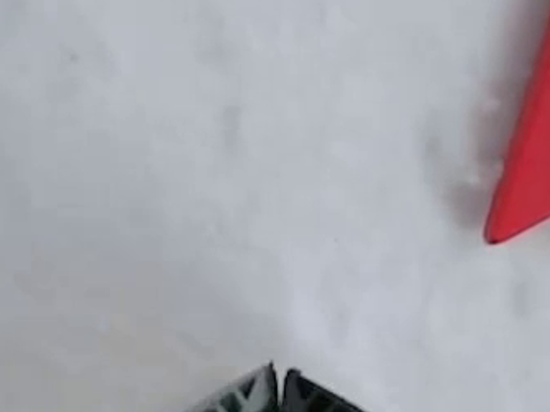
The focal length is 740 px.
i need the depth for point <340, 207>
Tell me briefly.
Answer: Around 127 millimetres.
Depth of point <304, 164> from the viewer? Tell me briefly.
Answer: Looks like 127 millimetres.
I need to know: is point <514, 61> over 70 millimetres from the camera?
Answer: Yep.
